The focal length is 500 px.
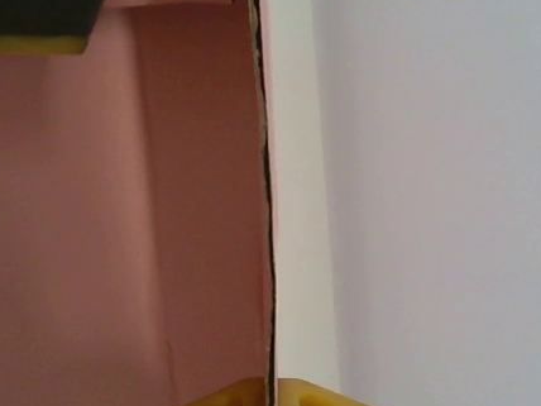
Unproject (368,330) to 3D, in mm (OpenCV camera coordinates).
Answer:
(113, 147, 566)

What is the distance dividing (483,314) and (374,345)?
0.126 m

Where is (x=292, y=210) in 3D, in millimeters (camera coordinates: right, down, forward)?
(18, 6, 406)

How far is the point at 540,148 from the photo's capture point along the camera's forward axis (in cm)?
45.4

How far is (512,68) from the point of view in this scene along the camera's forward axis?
0.448 meters

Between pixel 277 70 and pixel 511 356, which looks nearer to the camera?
pixel 277 70

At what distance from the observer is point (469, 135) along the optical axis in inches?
18.73

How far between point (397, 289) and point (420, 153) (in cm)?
15.0

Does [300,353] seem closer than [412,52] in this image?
Yes

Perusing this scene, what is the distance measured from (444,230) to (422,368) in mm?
164

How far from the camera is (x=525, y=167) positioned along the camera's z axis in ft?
1.517

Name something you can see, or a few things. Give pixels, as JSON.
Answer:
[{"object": "upright card wall", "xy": [266, 187]}]

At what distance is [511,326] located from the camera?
0.501m

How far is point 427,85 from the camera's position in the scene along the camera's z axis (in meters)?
0.480

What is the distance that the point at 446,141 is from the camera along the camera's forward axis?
485 mm

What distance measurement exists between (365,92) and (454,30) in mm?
99

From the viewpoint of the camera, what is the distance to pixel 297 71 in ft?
1.391

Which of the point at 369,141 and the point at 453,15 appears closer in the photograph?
the point at 453,15
